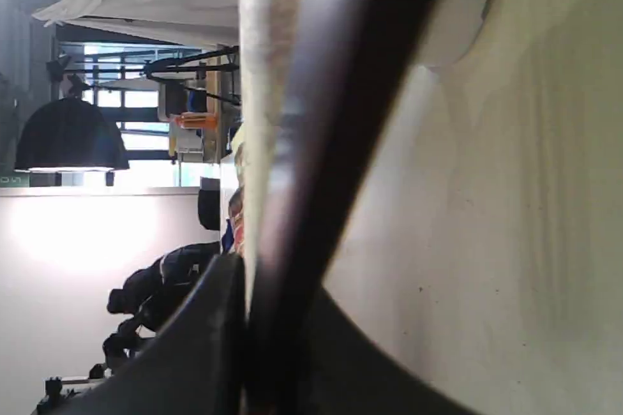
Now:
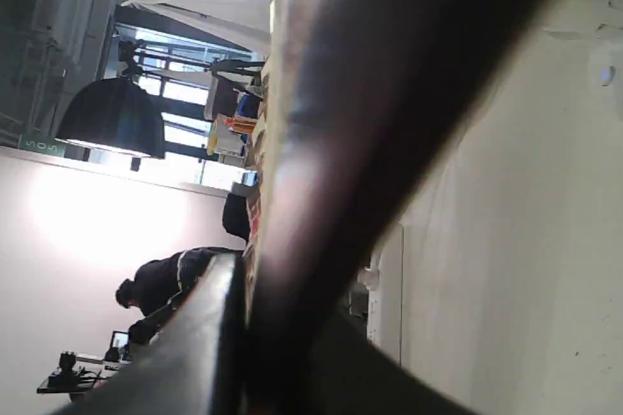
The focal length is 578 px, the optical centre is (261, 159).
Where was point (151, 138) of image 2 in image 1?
[111, 150]
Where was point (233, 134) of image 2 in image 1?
[188, 131]
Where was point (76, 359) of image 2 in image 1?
[62, 383]
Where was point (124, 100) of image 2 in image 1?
[75, 118]
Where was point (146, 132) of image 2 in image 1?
[105, 145]
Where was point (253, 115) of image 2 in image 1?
[203, 110]
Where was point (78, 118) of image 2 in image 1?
[33, 145]
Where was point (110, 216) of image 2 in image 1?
[87, 236]
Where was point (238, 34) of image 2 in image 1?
[167, 32]
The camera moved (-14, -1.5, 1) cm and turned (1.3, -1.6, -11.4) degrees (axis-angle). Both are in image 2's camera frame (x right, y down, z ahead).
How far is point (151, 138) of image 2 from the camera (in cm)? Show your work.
Match in image 1: (111, 150)
Lens distortion: small
Without the rotation = (111, 150) rotated by (-1.3, 1.6, 11.4) degrees = (131, 135)
Disparity in x = 131 - 151 = -20 px
Pixels from centre = 131 - 261 = -130 px
Depth = (focal length * move right - pixels from centre * move ahead) / disparity = (578 * (-14) - (-130) * 1) / (-20) = (-8092 - (-130)) / (-20) = -7962 / (-20) = 398.1 cm
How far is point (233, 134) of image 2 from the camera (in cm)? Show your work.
Match in image 1: (188, 131)
Lens distortion: small
Without the rotation = (188, 131) rotated by (-1.3, 1.6, 11.4) degrees = (210, 132)
Disparity in x = 210 - 233 = -23 px
Pixels from centre = 210 - 261 = -51 px
Depth = (focal length * move right - pixels from centre * move ahead) / disparity = (578 * (-14) - (-51) * 1) / (-23) = (-8092 - (-51)) / (-23) = -8041 / (-23) = 349.6 cm
